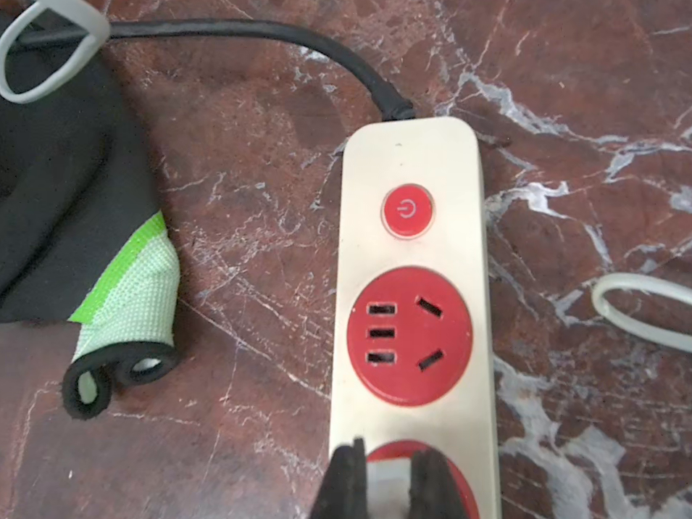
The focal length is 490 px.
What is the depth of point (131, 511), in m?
0.17
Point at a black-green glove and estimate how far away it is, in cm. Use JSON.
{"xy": [46, 168], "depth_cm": 21.2}
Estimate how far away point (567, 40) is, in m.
0.20
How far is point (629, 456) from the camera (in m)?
0.15
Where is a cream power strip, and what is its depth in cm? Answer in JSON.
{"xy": [412, 331], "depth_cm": 14.1}
